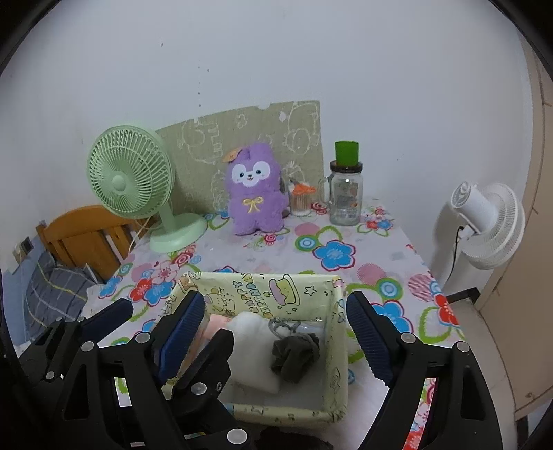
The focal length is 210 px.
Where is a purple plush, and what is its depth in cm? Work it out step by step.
Pixel: (256, 190)
Endpoints: (228, 191), (280, 186)
Span in pixels = sqrt((280 - 228)**2 + (191 - 186)**2) = 52 px
True span ~ 12.0 cm
Depth = focal length * true span / span in pixels = 210 * 12.0 / 52 = 48.5 cm
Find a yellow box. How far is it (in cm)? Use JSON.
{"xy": [337, 350], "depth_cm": 15.4}
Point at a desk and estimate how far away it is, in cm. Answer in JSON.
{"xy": [380, 249], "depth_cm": 38.1}
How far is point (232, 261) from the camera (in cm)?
41.7
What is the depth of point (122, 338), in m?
0.268
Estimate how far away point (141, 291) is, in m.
0.365
